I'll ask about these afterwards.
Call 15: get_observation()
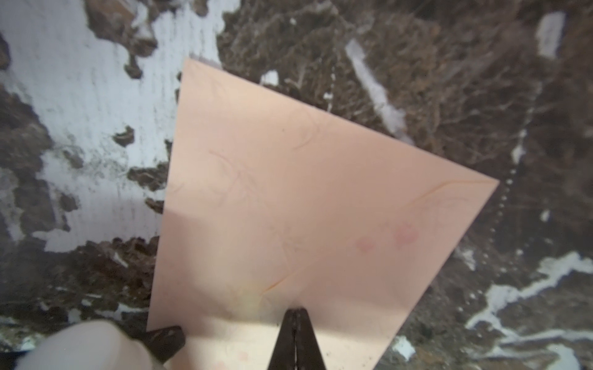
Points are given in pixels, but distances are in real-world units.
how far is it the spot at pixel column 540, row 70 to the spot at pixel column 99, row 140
I'd say 15.3 cm.
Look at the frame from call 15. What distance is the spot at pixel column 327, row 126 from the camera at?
About 7.1 cm.
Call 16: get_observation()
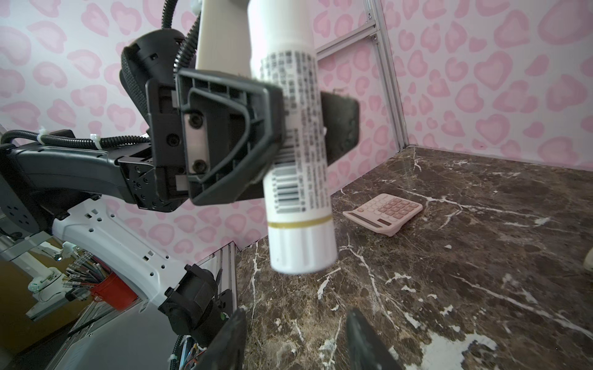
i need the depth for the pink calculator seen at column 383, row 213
Around 48.5 cm.
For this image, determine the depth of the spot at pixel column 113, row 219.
Approximately 34.5 cm.
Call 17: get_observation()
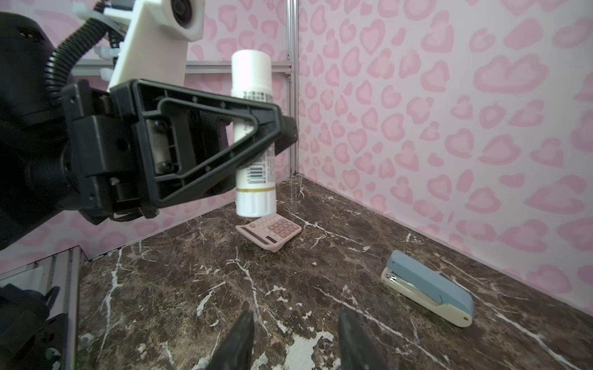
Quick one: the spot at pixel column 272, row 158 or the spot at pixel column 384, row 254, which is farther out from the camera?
The spot at pixel column 384, row 254 is further.
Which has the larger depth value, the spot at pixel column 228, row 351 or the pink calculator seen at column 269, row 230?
The pink calculator seen at column 269, row 230 is the more distant one.
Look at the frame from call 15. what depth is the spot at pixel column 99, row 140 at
Roughly 8.0 cm from the viewpoint.
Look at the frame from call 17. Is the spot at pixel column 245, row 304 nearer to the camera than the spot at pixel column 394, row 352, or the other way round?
Going with the spot at pixel column 394, row 352.
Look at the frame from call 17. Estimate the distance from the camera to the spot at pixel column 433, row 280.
37.9 cm or so.
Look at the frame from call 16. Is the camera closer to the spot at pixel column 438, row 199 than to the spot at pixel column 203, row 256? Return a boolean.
true
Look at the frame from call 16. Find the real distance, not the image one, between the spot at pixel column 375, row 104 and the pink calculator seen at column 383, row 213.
Straight line: 44.5 cm.
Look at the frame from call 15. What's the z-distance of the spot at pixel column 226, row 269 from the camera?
Close to 9.1 cm.
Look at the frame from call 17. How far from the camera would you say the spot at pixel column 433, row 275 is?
Depth: 38.6 cm.
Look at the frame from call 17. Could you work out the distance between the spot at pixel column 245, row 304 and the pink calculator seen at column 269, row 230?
It comes to 18.0 cm.
